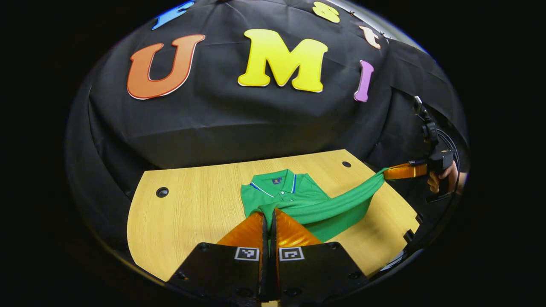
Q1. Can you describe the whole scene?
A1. A green collared shirt lies on a light wooden table, with part of it stretched toward a second gripper on the right. A gripper with orange fingers is at the bottom of the view. Behind the table is a dark cloth backdrop with large colourful letters on it.

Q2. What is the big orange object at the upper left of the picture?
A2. It is a large letter U on the dark backdrop.

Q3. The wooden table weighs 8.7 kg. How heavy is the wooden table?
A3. 8.7 kg

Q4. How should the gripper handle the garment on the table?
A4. Pinch the fabric gently by an edge and move it slowly so it doesn't bunch up or snag.

Q5. What's the depth to the green polo shirt at 294,196?
A5. Approximately 422 millimeters

Q6. Tell me how far into the scene the surface at 271,258 sits, measured from the camera.
A6. Approximately 64 millimeters

